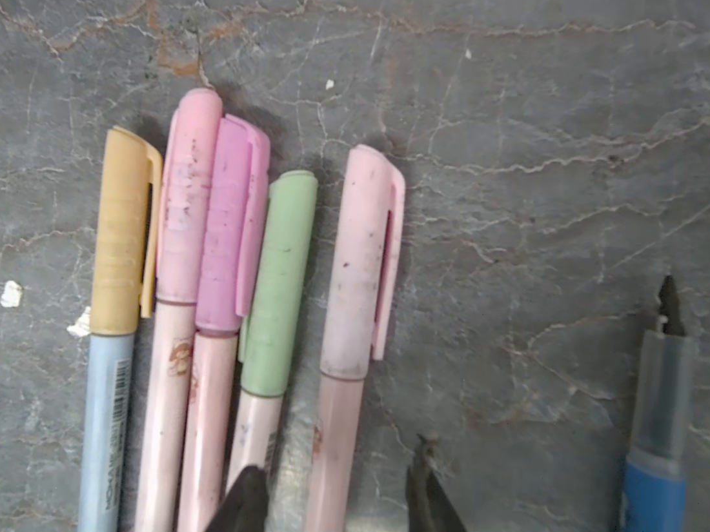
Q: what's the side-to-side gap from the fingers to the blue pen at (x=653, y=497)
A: right 7.5 cm
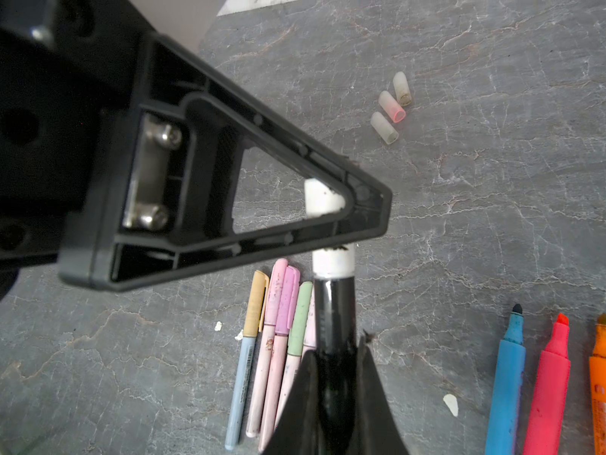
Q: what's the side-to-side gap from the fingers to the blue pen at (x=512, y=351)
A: right 11.8 cm
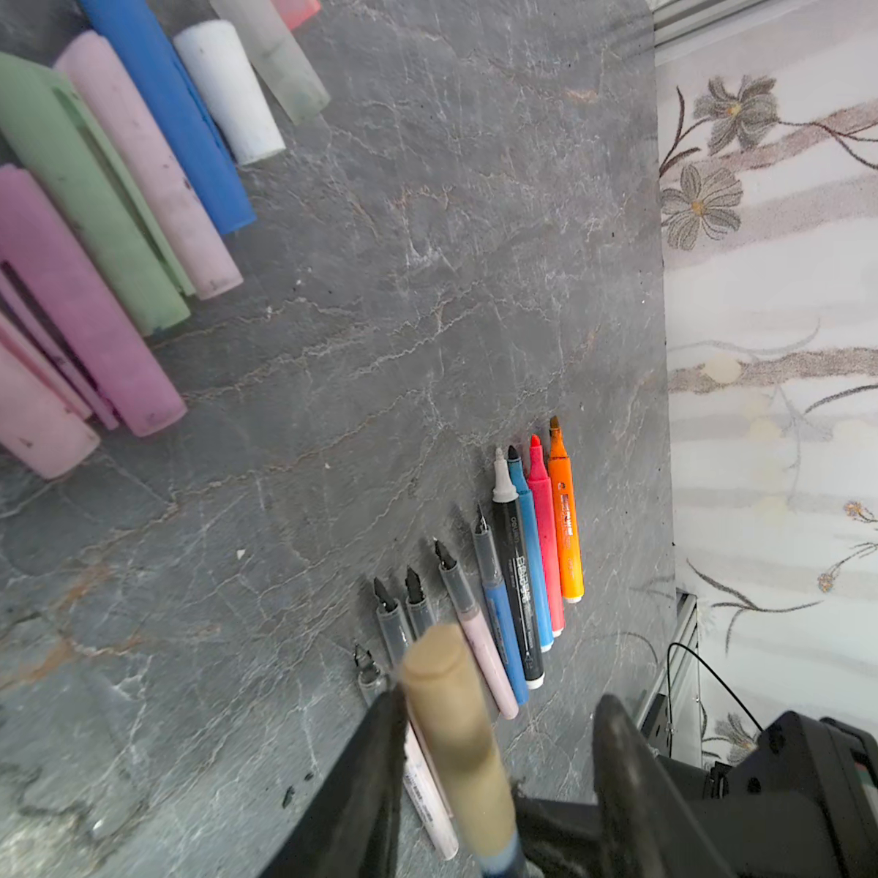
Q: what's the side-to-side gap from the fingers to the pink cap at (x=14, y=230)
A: left 10.1 cm
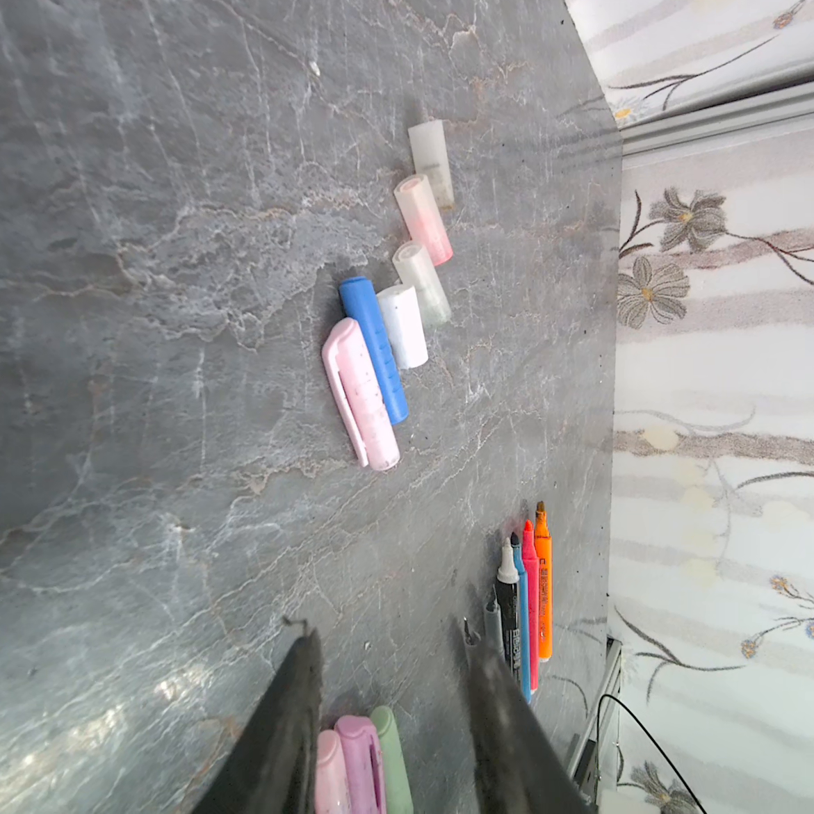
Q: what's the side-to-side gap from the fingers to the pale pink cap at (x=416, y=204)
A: right 1.0 cm
